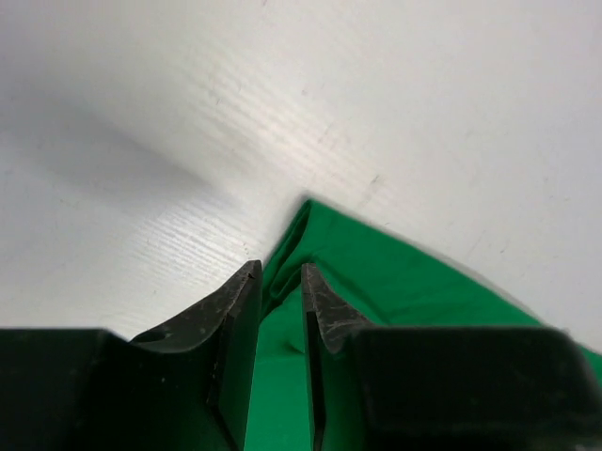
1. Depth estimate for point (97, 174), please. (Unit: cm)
roughly 16.0 cm
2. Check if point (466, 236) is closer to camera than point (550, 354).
no
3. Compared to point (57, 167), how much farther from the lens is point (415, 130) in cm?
roughly 5.6 cm
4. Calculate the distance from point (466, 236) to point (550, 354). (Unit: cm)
roughly 24.9 cm
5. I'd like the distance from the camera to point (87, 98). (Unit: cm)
roughly 14.7 cm
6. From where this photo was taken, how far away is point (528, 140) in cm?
roughly 24.5 cm
